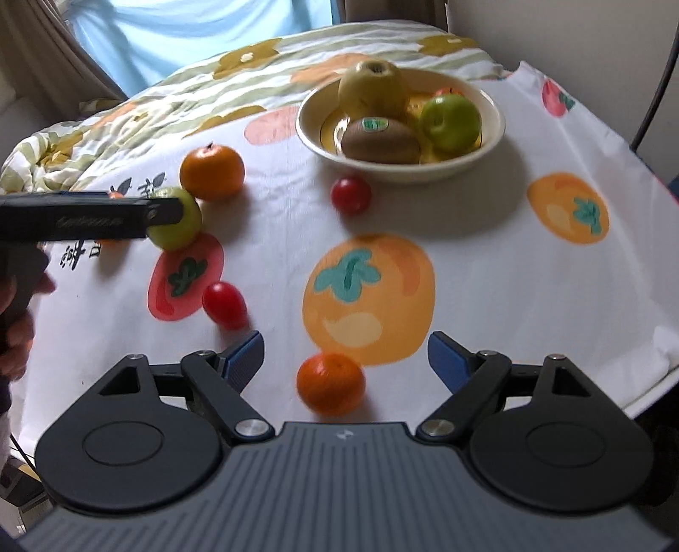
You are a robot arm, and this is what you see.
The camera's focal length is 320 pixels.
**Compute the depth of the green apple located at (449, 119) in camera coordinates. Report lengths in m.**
0.234m, roughly.

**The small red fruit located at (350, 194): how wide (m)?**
About 0.031m.

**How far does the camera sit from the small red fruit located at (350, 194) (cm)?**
It's 23.2cm away.

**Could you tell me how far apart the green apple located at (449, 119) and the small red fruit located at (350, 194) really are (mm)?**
107mm

